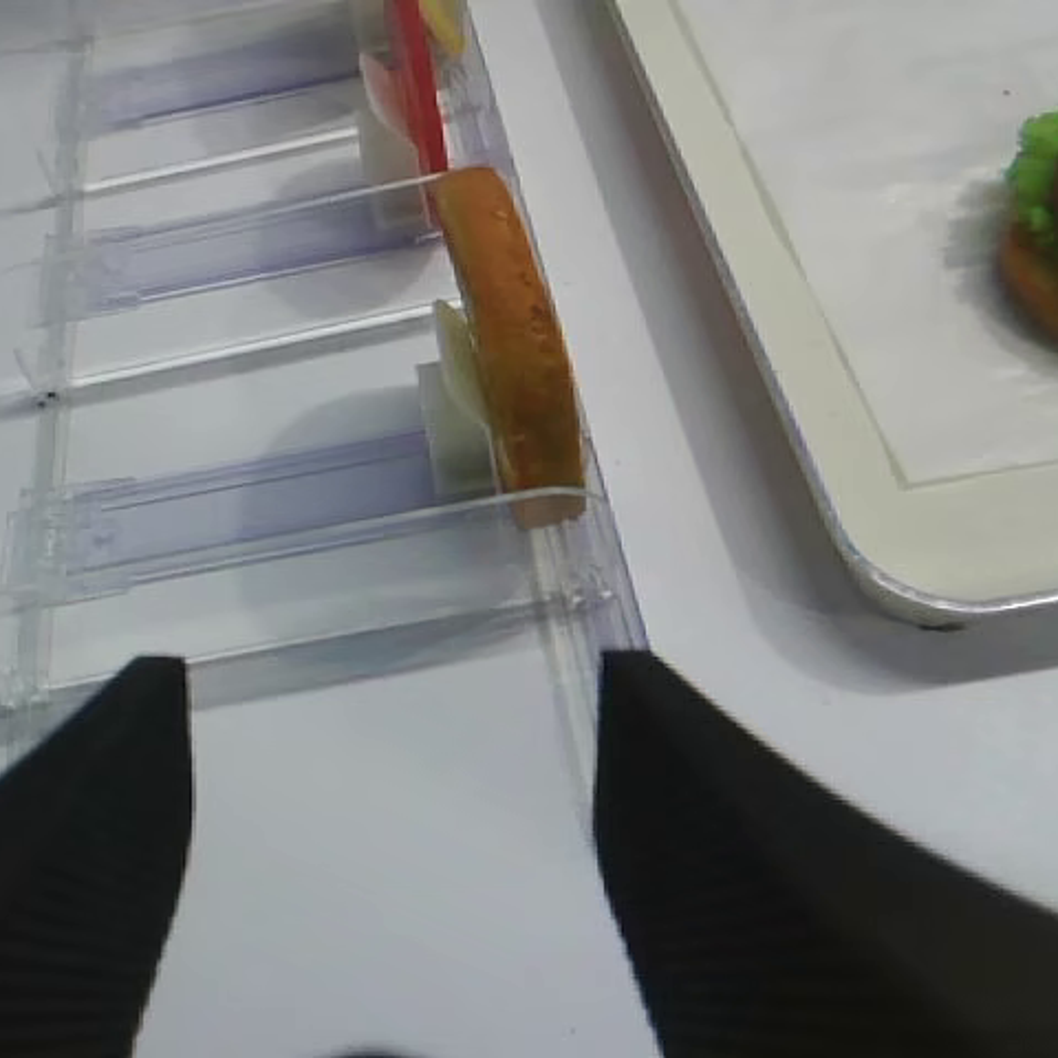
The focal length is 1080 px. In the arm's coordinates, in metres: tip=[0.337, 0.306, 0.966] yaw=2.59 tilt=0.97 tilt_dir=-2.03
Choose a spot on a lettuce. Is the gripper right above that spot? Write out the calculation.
Lettuce: at (1048, 133)
Where the gripper would land: (480, 978)
Error right in the image ≈ 0.196 m
Error up in the image ≈ 0.238 m
Image right, in the arm's axes = (cos(yaw), sin(yaw)) = (cos(2.59), sin(2.59)) = (-0.852, 0.524)
Image up, in the arm's axes = (-sin(yaw), cos(yaw)) = (-0.524, -0.852)
Move = error right × image right + error up × image up = 0.196 × (-0.852, 0.524) + 0.238 × (-0.524, -0.852) = (-0.292, -0.100) m
Goal = tip + move = (0.337, 0.306) + (-0.292, -0.100) = (0.045, 0.206) m
Length of the move = √((-0.292)² + (-0.100)²) = 0.309 m
Lined up (within 0.02 m)? 0.309 ≥ 0.02, so no
